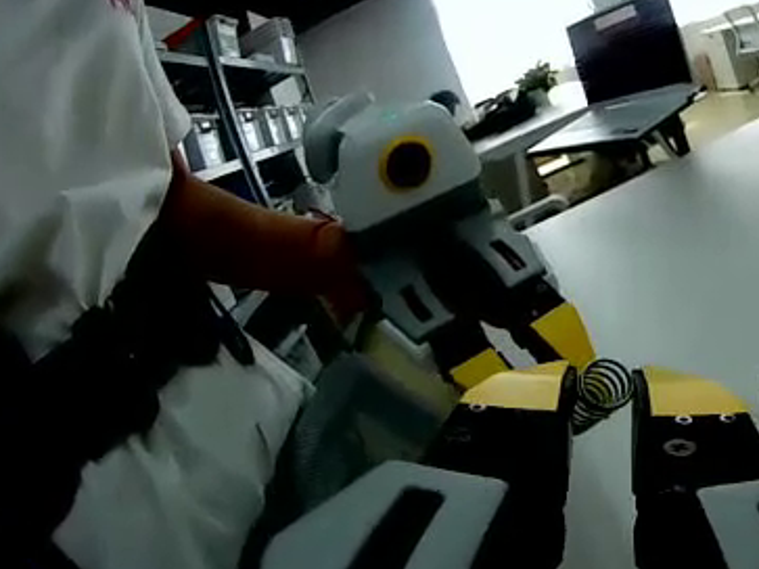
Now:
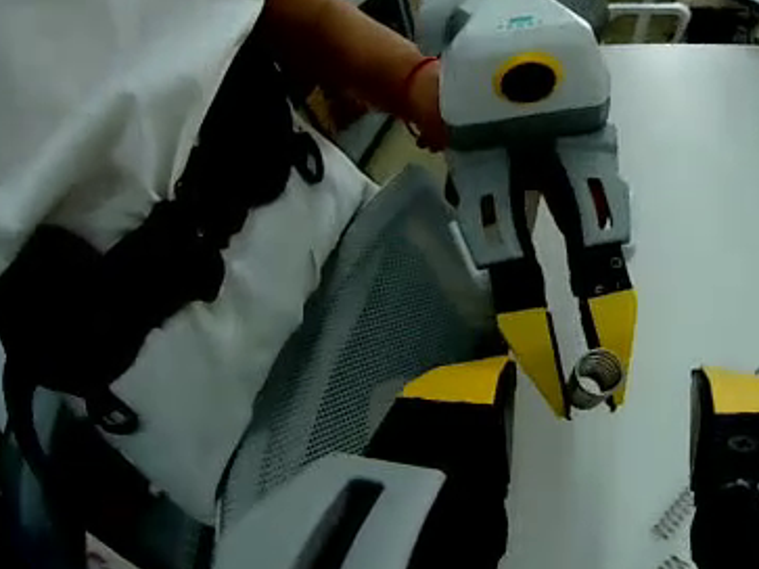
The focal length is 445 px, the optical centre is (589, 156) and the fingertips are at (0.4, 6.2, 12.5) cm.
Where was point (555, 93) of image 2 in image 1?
[434, 170]
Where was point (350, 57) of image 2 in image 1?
[254, 232]
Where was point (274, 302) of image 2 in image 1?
[222, 462]
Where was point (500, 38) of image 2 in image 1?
[375, 130]
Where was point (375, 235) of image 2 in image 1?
[325, 427]
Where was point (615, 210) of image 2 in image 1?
[524, 255]
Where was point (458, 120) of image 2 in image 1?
[360, 224]
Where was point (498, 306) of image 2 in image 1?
[448, 364]
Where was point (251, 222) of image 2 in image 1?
[185, 376]
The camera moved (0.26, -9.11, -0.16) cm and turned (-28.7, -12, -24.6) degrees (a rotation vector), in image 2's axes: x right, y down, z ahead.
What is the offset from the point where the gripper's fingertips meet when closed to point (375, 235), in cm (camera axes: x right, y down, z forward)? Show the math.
In image 1: (325, 427)
Lens distortion: too large to triangulate
Depth ≈ 31.8 cm
Right of the camera ≈ -16.9 cm
Down from the camera ≈ 6.2 cm
From the fingertips = (right, down, depth) - fingertips = (-16.9, 6.2, 31.8) - (0.4, 6.2, 12.5) = (-17.3, 0.0, 19.3) cm
Between the fingers? no
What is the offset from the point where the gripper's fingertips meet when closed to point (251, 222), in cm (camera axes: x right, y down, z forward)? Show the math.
In image 1: (185, 376)
Lens distortion: large, but it has little effect on this depth
Without the rotation = (185, 376) rotated by (28.7, 12, 24.6) degrees = (334, -6)
Parallax in y = -6 - 222 = -228 px
Pixels from centre = -6 - 156 = -162 px
Depth = (focal length * move down - pixels from centre * move ahead) / parallax = (445 * (-9.11) - (-162) * (-0.16)) / (-228) = (-4053.95 - 25.92) / (-228) = -4079.87 / (-228) = 17.9 cm
Right of the camera ≈ -17.4 cm
Down from the camera ≈ 3.4 cm
From the fingertips = (right, down, depth) - fingertips = (-17.4, 3.4, 17.9) - (0.4, 6.2, 12.5) = (-17.8, -2.8, 5.4) cm
Between the fingers? no
